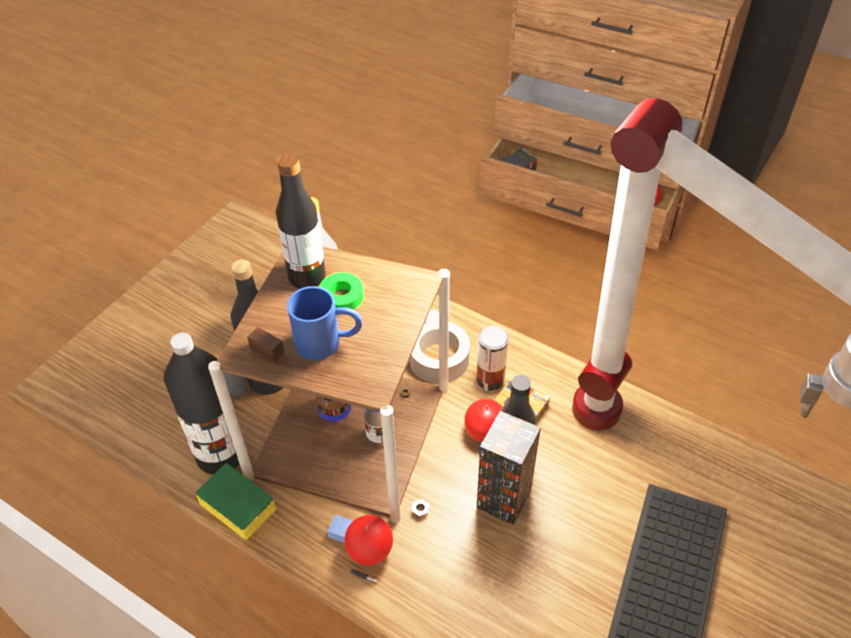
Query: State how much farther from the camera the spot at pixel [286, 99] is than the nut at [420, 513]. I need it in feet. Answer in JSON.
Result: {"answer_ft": 6.1}
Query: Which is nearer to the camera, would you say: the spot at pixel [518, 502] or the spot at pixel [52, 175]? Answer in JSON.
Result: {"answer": "spot at pixel [518, 502]"}
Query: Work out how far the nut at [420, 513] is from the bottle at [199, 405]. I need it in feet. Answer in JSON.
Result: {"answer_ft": 1.3}
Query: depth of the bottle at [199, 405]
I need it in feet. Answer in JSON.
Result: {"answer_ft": 4.5}
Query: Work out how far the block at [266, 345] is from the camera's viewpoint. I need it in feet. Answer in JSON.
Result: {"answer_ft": 4.2}
